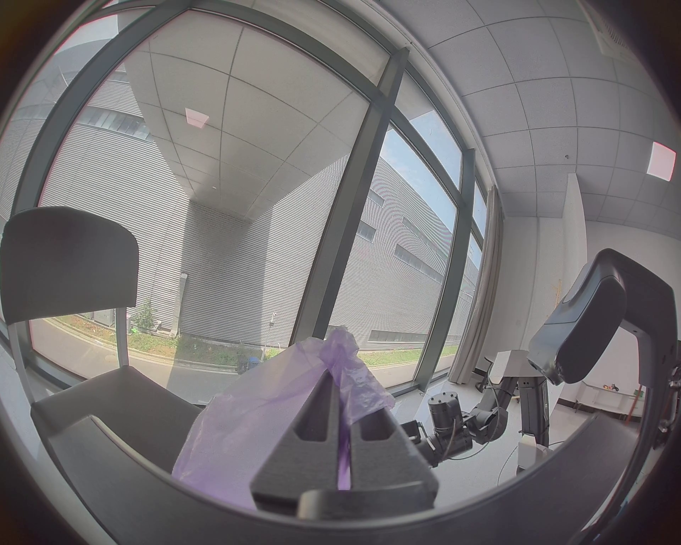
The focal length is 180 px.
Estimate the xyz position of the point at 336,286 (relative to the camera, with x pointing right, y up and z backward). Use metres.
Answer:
(-0.013, -0.055, -0.784)

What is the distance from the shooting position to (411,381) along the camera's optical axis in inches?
63.79

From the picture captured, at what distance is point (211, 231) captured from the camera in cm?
61.2

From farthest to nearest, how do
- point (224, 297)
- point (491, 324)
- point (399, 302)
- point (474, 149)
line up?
point (491, 324) > point (474, 149) > point (399, 302) > point (224, 297)

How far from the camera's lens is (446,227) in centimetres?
162.7

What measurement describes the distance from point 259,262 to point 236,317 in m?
0.257

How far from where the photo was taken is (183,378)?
1.917 ft

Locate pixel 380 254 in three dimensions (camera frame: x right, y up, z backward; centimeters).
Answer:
(25.9, 12.1, -113.6)

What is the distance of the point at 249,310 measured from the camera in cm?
74.3

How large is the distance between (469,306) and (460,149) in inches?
82.35

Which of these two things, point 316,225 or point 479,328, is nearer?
point 316,225

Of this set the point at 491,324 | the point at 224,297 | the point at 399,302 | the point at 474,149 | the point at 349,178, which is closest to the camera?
the point at 224,297

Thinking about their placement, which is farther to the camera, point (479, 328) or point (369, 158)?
point (479, 328)

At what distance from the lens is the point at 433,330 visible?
1691 millimetres

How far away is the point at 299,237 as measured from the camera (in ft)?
2.731

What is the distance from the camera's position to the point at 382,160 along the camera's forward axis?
1062mm

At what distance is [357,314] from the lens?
1094 mm

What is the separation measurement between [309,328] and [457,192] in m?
1.947

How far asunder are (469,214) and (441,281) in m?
0.849

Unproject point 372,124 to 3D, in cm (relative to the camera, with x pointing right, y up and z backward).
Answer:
(18.6, 84.1, -84.7)

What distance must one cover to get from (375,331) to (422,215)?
97.7 centimetres

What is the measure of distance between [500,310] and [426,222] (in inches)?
99.28

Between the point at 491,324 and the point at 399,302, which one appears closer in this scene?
the point at 399,302
